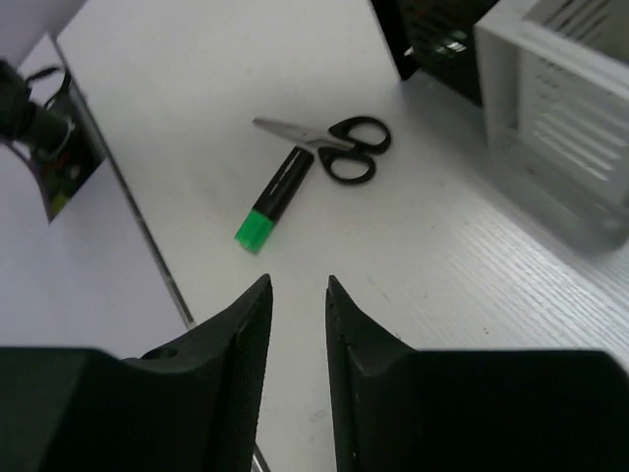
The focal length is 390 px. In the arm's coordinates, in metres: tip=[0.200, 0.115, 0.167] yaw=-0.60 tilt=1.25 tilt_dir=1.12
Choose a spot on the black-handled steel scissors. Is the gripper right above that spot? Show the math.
Black-handled steel scissors: pixel (332, 145)
Spot straight below the gripper: (395, 328)
Error right in the image ~ -0.047 m
Error up in the image ~ 0.166 m
Image right, in the arm's axes = (cos(yaw), sin(yaw)) = (cos(-0.60), sin(-0.60)) = (0.825, -0.565)
Image up, in the arm's axes = (-sin(yaw), cos(yaw)) = (0.565, 0.825)
Move = error right * image right + error up * image up = -0.047 * (0.825, -0.565) + 0.166 * (0.565, 0.825) = (0.055, 0.164) m
Target = tip + move = (0.200, 0.115) + (0.055, 0.164) = (0.255, 0.279) m
Length of the move = sqrt(0.055**2 + 0.164**2) = 0.173 m
Lined up (within 0.02 m)? 0.173 >= 0.02, so no
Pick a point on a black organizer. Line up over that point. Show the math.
Black organizer: pixel (433, 27)
Spot straight below the gripper: (395, 328)
Error right in the image ~ 0.057 m
Error up in the image ~ 0.183 m
Image right, in the arm's axes = (cos(yaw), sin(yaw)) = (cos(-0.60), sin(-0.60)) = (0.825, -0.565)
Image up, in the arm's axes = (-sin(yaw), cos(yaw)) = (0.565, 0.825)
Move = error right * image right + error up * image up = 0.057 * (0.825, -0.565) + 0.183 * (0.565, 0.825) = (0.150, 0.119) m
Target = tip + move = (0.200, 0.115) + (0.150, 0.119) = (0.350, 0.234) m
Length of the move = sqrt(0.150**2 + 0.119**2) = 0.191 m
Lined up to begin with (within 0.02 m)? 0.191 >= 0.02, so no
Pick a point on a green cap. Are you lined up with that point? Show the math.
Green cap: pixel (257, 228)
Spot straight below the gripper: (395, 328)
Error right in the image ~ -0.118 m
Error up in the image ~ 0.093 m
Image right, in the arm's axes = (cos(yaw), sin(yaw)) = (cos(-0.60), sin(-0.60)) = (0.825, -0.565)
Image up, in the arm's axes = (-sin(yaw), cos(yaw)) = (0.565, 0.825)
Move = error right * image right + error up * image up = -0.118 * (0.825, -0.565) + 0.093 * (0.565, 0.825) = (-0.045, 0.143) m
Target = tip + move = (0.200, 0.115) + (-0.045, 0.143) = (0.155, 0.258) m
Length of the move = sqrt((-0.045)**2 + 0.143**2) = 0.150 m
Lined up (within 0.02 m)? 0.150 >= 0.02, so no
